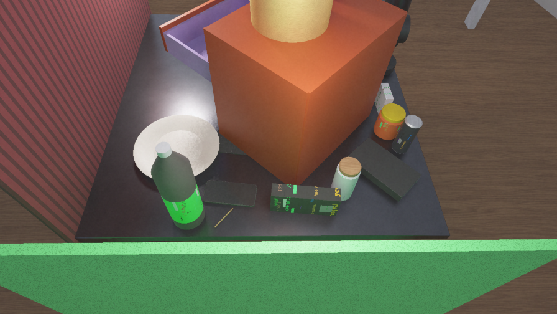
1. Please tell me the depth of the phone at (230,193) as seen from the camera. In centimetres, please. Answer in JSON.
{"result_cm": 99.1}
2. How far does the can at (406,134) sit from the spot at (421,112) (centimetres)? Answer in JSON.
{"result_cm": 152.8}
3. How far does the camera sit from the box at (383,96) (centimetres)? Answer in JSON.
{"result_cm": 115.4}
4. Order the can at (406,134) and the spot at (549,279) by distance to the camera: which is closest? Answer in JSON.
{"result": "can at (406,134)"}
5. Of the spot at (299,205) and the spot at (177,74), which has the smaller depth? Answer in JSON.
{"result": "spot at (299,205)"}
6. From this vantage point, how far off is the spot at (224,116) (centimetres)? Answer in JSON.
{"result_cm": 102.3}
7. What distance is the spot at (421,112) from the camera at (centimetres)? Answer in JSON.
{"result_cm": 240.7}
